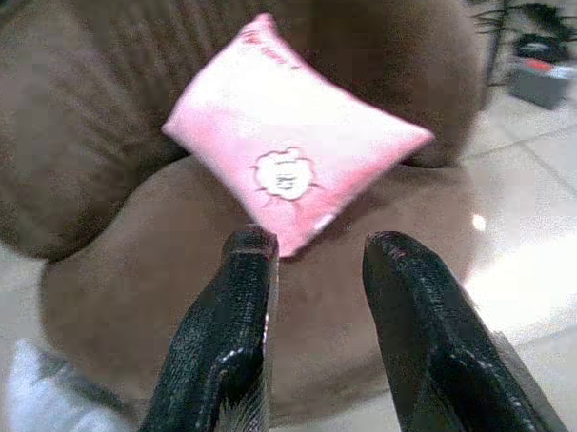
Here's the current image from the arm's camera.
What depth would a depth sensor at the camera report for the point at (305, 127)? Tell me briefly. Looking through the camera, the point at (305, 127) is about 53.5cm away.
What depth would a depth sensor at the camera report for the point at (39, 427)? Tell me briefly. Looking through the camera, the point at (39, 427) is about 51.6cm away.
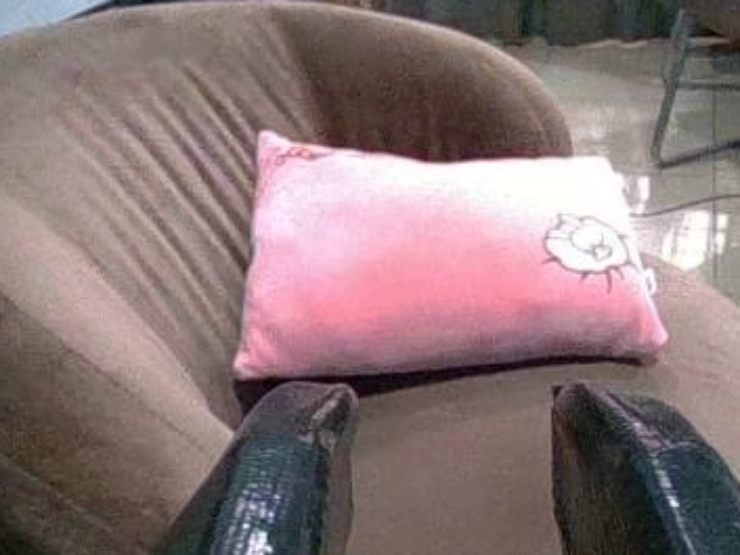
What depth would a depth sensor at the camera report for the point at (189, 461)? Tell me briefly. Looking through the camera, the point at (189, 461) is about 46.1cm away.
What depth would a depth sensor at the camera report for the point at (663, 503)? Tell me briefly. Looking through the camera, the point at (663, 503) is about 7.0cm away.
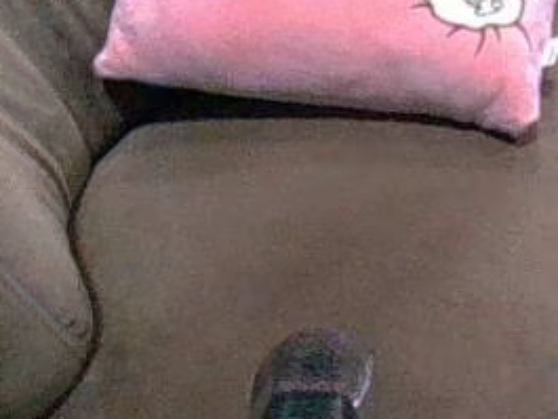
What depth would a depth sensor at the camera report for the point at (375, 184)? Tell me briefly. Looking through the camera, the point at (375, 184) is about 69.5cm away.
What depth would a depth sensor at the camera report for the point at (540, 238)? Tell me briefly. Looking through the camera, the point at (540, 238) is about 63.1cm away.
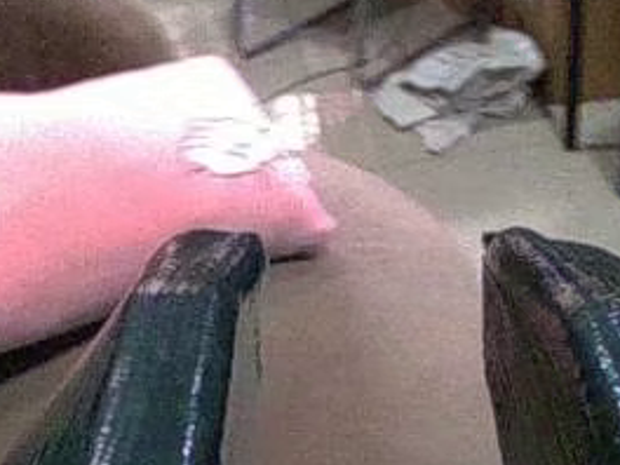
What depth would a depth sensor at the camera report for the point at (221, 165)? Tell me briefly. Looking through the camera, the point at (221, 165) is about 78.9cm away.
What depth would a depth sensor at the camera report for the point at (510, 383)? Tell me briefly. Looking through the camera, the point at (510, 383) is about 8.7cm away.
